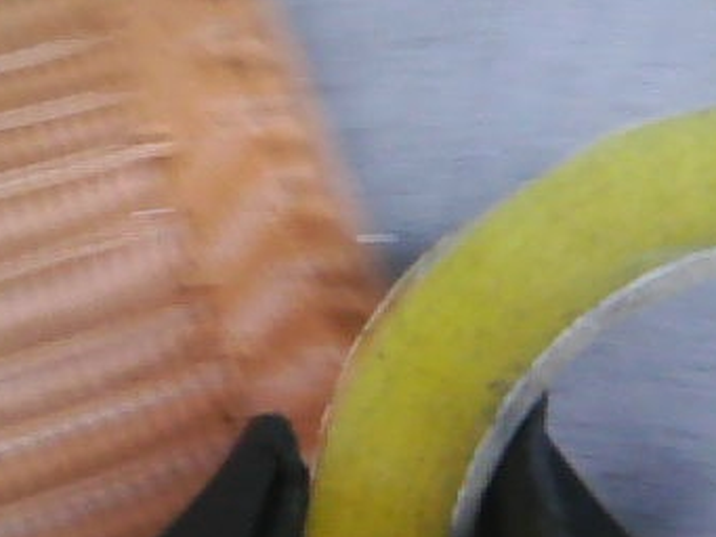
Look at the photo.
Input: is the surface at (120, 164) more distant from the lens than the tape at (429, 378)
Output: yes
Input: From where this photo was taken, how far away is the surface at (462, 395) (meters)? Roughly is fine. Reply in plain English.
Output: The camera is separated from the surface at (462, 395) by 0.10 meters.
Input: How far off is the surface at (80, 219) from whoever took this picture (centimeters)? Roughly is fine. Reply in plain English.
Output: In camera coordinates, the surface at (80, 219) has a depth of 29 centimeters.
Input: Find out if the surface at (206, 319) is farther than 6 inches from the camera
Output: yes
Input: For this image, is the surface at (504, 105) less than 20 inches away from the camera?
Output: yes
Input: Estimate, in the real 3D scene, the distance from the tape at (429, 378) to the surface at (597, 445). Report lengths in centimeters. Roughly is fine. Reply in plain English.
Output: Taking depth into account, the tape at (429, 378) and the surface at (597, 445) are 19 centimeters apart.
